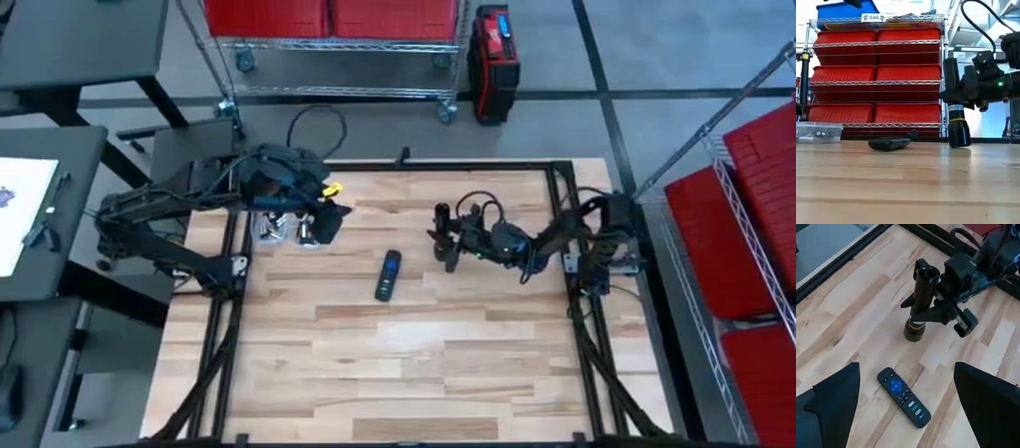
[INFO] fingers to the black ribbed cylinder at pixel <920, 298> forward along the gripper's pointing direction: 0.280 m
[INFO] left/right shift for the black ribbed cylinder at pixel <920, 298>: 0.044 m right
